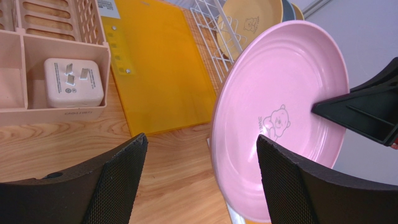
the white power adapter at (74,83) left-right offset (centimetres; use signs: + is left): +14.9
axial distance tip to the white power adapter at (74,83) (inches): 3.7
